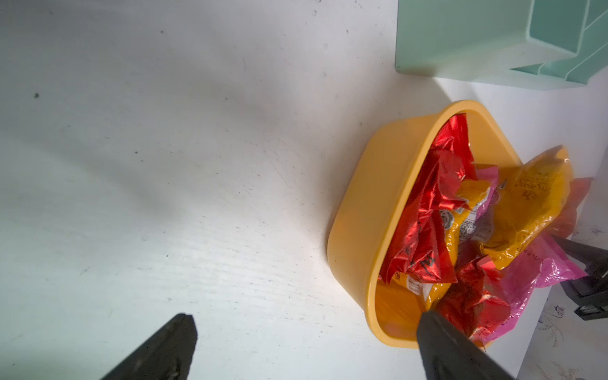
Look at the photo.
<question>Which one is deeper in the image, pixel <572, 132> or pixel <521, 377>? Reply in plain English.</question>
<answer>I think pixel <521, 377>.</answer>
<question>Is pixel <328, 305> or pixel <79, 296> the nearer one? Reply in plain English.</question>
<answer>pixel <79, 296></answer>
<question>How far does the camera sit from pixel <148, 158>? (in mm) Reply in plain English.</question>
<answer>I'd say 128 millimeters.</answer>
<question>How far back from the lens is pixel <42, 238>? (in mm) Reply in plain English.</question>
<answer>About 114 millimeters from the camera.</answer>
<question>distance camera pixel <335, 98>
(in mm) Reply in plain English.</question>
<answer>It's roughly 174 millimeters from the lens.</answer>
<question>Now find how far pixel <335, 98> is from pixel <572, 132>. (in mm) Reply in plain English.</question>
<answer>That's roughly 539 millimeters.</answer>
